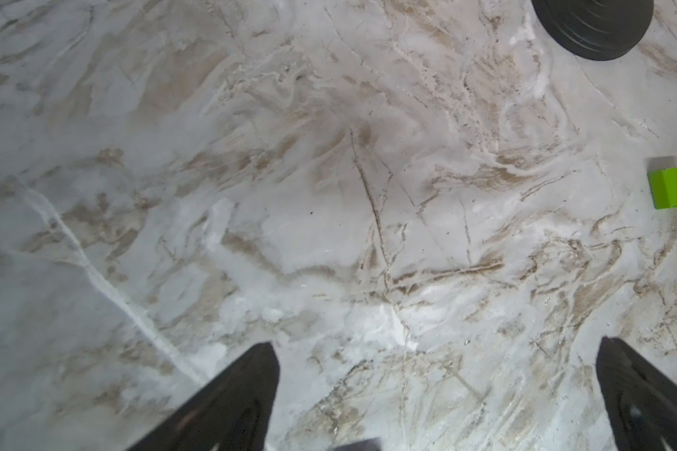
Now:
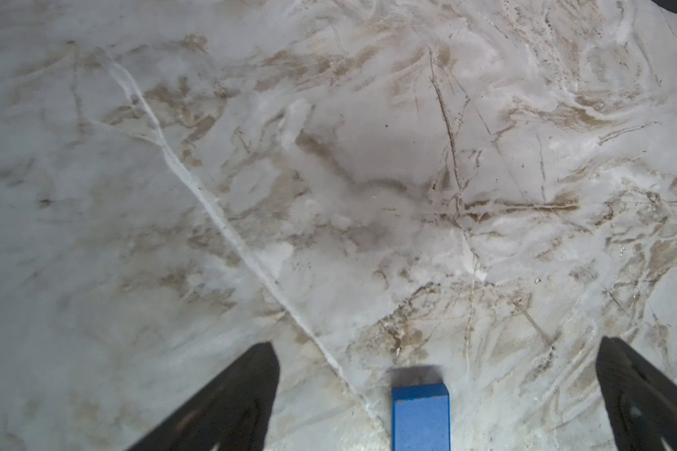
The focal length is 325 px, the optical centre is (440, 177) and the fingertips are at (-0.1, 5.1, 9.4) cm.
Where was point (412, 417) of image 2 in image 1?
out of view
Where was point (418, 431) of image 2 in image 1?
out of view
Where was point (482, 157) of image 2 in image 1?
[407, 230]
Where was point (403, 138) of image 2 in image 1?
[328, 222]
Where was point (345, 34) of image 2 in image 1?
[264, 126]
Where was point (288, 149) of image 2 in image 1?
[214, 251]
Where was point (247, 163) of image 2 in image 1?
[174, 271]
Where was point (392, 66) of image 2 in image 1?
[314, 152]
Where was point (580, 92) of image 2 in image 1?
[500, 152]
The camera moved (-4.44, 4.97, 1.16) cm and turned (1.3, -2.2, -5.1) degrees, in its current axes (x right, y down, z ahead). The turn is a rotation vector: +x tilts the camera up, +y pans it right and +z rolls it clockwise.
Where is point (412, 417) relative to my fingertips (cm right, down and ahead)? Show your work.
Same point in image 1: out of view, so can't triangulate
Depth ≈ 16.5 cm
Right of the camera ≈ -1.4 cm
Down from the camera ≈ 11.3 cm
Offset = (right, down, depth) - fingertips = (-1.4, 11.3, 16.5) - (-0.1, 5.1, 9.4) = (-1.3, 6.2, 7.1) cm
Between the fingers? no
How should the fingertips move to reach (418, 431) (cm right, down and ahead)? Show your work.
Same point in image 1: out of view, so can't triangulate
Depth ≈ 16.5 cm
Right of the camera ≈ -1.1 cm
Down from the camera ≈ 12.0 cm
Offset = (right, down, depth) - fingertips = (-1.1, 12.0, 16.5) - (-0.1, 5.1, 9.4) = (-1.0, 6.9, 7.1) cm
Between the fingers? no
